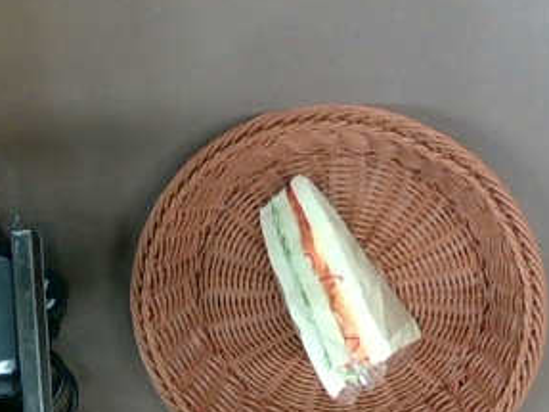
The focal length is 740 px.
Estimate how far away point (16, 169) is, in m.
0.57
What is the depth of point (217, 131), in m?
0.55
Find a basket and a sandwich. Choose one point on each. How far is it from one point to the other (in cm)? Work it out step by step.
Basket: at (213, 330), depth ≈ 57.4 cm
Sandwich: at (335, 286), depth ≈ 46.9 cm
Gap in the image plane ≈ 10.8 cm
Depth gap = 57.4 - 46.9 = 10.5 cm
Total distance = √(gap in the image plane² + depth gap²) = √(10.8² + 10.5²) = 15.1 cm
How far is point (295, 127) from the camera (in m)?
0.49
